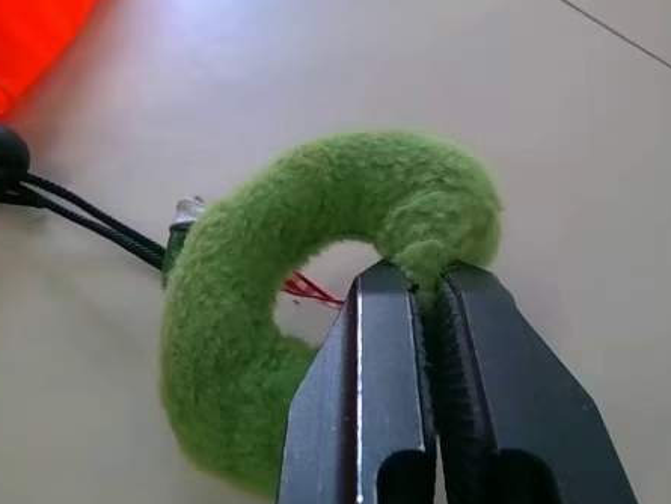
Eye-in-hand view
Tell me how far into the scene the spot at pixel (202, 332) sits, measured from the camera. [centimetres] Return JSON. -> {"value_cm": 9.9}
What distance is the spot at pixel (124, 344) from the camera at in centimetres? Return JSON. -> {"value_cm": 14.0}
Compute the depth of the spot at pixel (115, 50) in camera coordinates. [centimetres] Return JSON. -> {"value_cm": 20.9}
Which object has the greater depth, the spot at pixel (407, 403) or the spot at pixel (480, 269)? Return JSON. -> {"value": "spot at pixel (480, 269)"}
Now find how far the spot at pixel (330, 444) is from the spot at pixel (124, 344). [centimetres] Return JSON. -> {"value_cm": 9.2}
